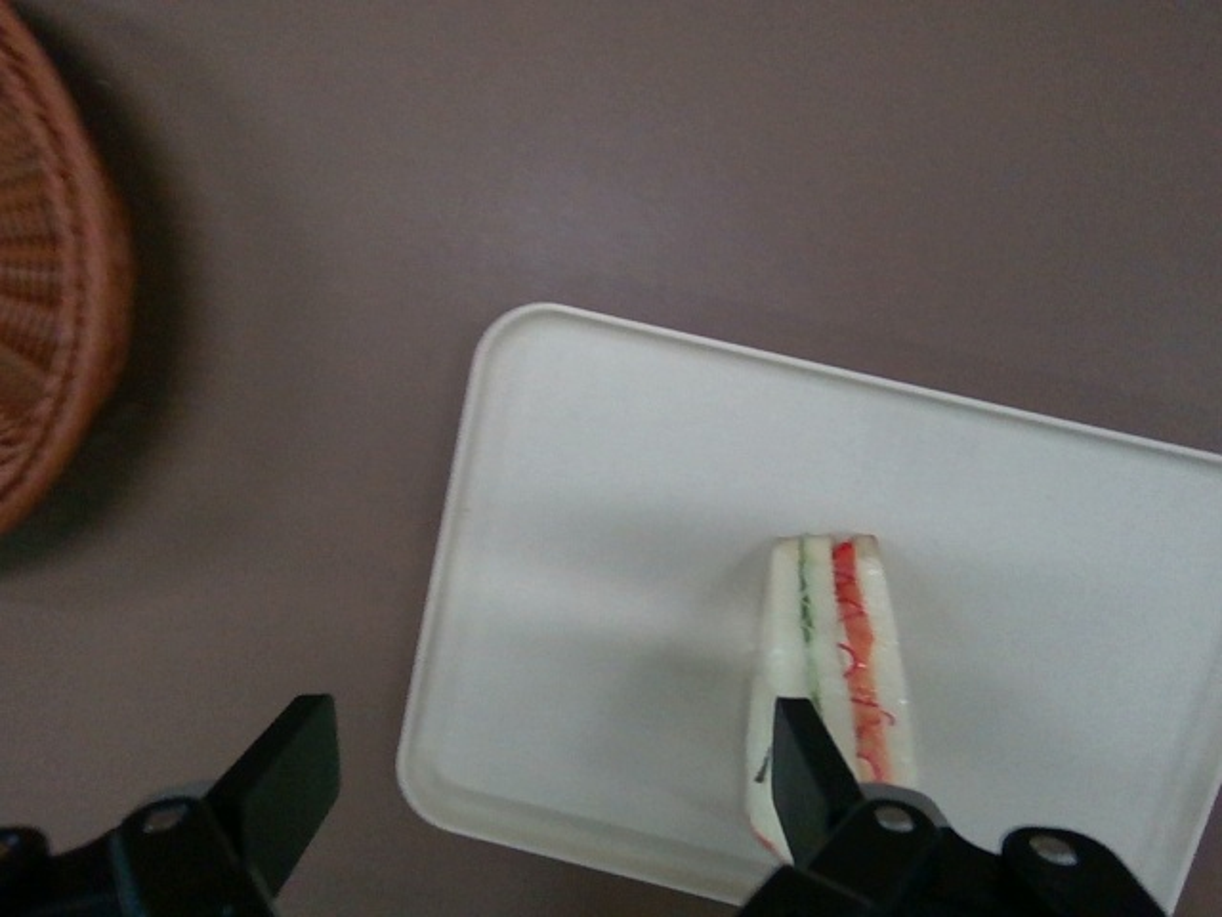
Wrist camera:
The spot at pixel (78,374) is fifty-nine millimetres above the table.
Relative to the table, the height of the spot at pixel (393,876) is zero millimetres.
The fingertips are one hundred ninety-one millimetres off the table.
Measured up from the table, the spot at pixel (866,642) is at forty-four millimetres.
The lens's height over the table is three hundred forty-five millimetres.
